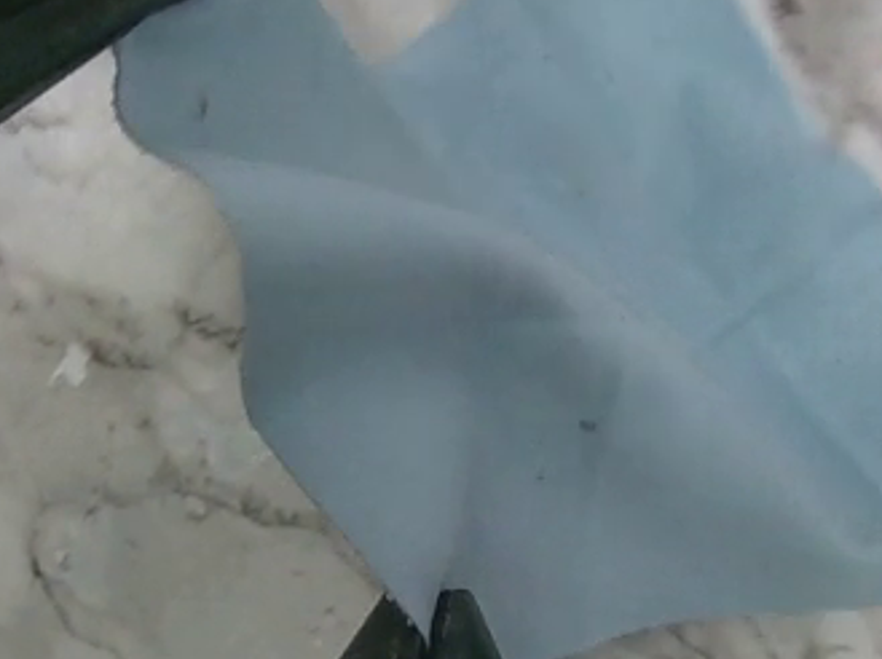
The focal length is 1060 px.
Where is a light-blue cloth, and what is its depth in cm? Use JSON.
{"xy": [652, 333], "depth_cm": 16.7}
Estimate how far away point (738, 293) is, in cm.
17.5
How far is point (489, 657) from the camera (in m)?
0.112
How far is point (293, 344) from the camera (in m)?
0.145
